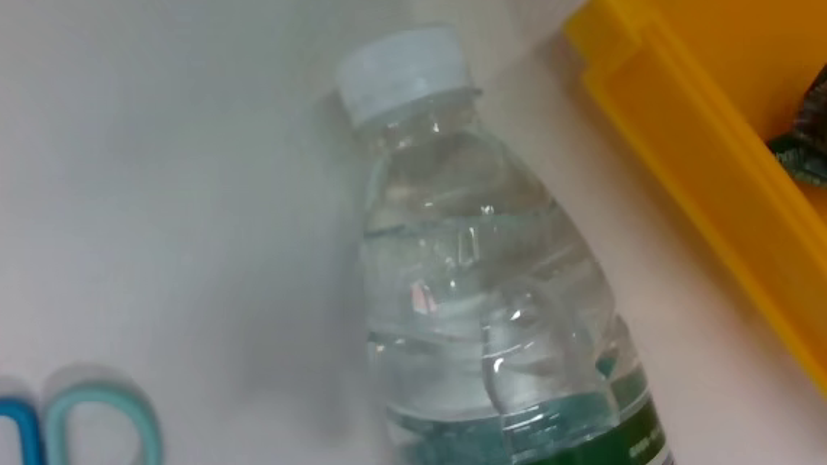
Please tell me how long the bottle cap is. 3.0 cm
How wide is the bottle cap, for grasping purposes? 1.6 cm
